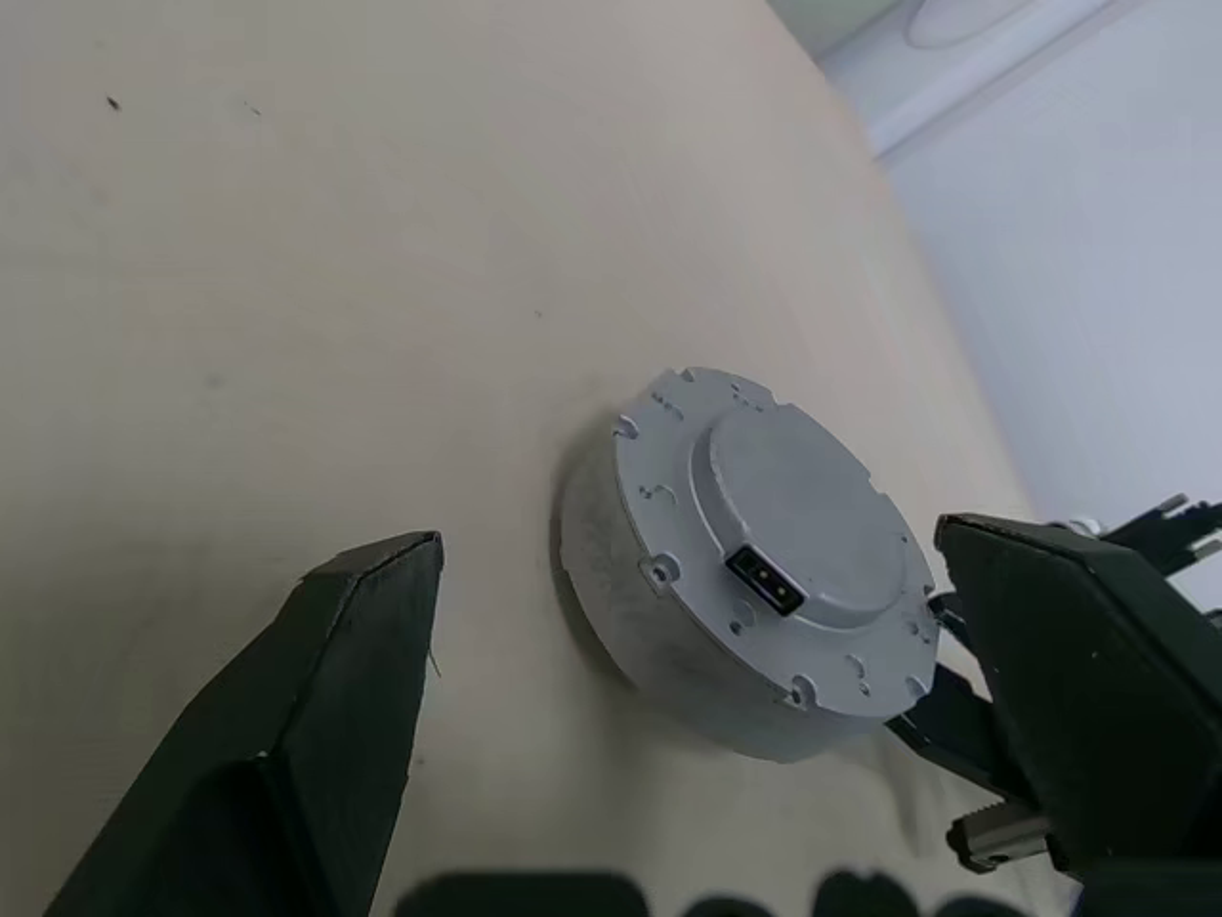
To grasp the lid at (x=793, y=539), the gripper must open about 78 mm.
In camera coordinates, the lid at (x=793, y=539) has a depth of 145 mm.
